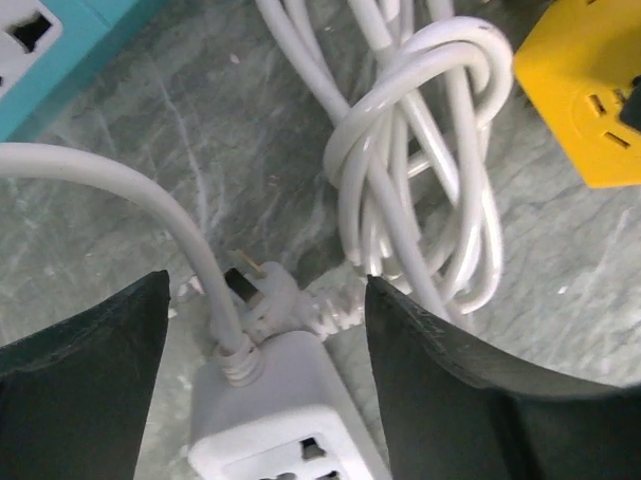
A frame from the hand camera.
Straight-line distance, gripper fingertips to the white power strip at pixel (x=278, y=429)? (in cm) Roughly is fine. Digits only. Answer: 4
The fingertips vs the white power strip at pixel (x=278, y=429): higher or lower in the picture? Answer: higher
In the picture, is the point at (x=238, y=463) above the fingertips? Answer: no
